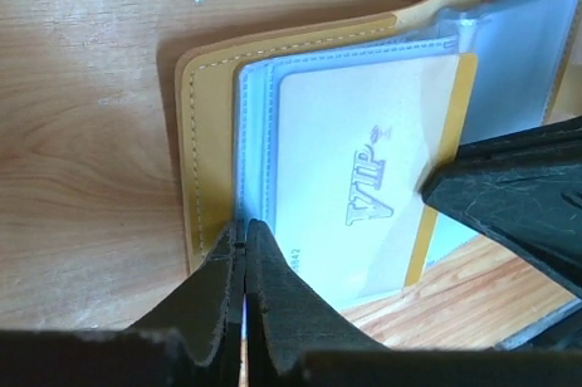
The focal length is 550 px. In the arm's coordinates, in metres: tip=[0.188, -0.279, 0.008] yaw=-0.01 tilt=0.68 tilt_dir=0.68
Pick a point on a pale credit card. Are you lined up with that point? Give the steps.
Pale credit card: at (347, 148)
Spot straight below the gripper: (233, 220)
Offset right in the picture ≈ 0.028 m
Offset up in the picture ≈ 0.022 m
Picture right, in the arm's axes = (cos(yaw), sin(yaw)) = (cos(-0.01), sin(-0.01)) = (1.000, -0.010)
Picture up, in the arm's axes = (-sin(yaw), cos(yaw)) = (0.010, 1.000)
Move = offset right * picture right + offset up * picture up = 0.028 * (1.000, -0.010) + 0.022 * (0.010, 1.000) = (0.028, 0.022) m
New position = tip + move = (0.188, -0.279) + (0.028, 0.022) = (0.216, -0.257) m
Length of the move = sqrt(0.028^2 + 0.022^2) = 0.036 m
Lined up (within 0.02 m)? 0.036 >= 0.02, so no
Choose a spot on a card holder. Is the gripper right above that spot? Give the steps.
Card holder: at (203, 148)
Spot straight below the gripper: (233, 220)
Offset right in the picture ≈ -0.011 m
Offset up in the picture ≈ 0.027 m
Picture right, in the arm's axes = (cos(yaw), sin(yaw)) = (cos(-0.01), sin(-0.01)) = (1.000, -0.010)
Picture up, in the arm's axes = (-sin(yaw), cos(yaw)) = (0.010, 1.000)
Move = offset right * picture right + offset up * picture up = -0.011 * (1.000, -0.010) + 0.027 * (0.010, 1.000) = (-0.011, 0.027) m
New position = tip + move = (0.188, -0.279) + (-0.011, 0.027) = (0.177, -0.252) m
Length of the move = sqrt((-0.011)^2 + 0.027^2) = 0.029 m
Lined up (within 0.02 m)? 0.029 >= 0.02, so no
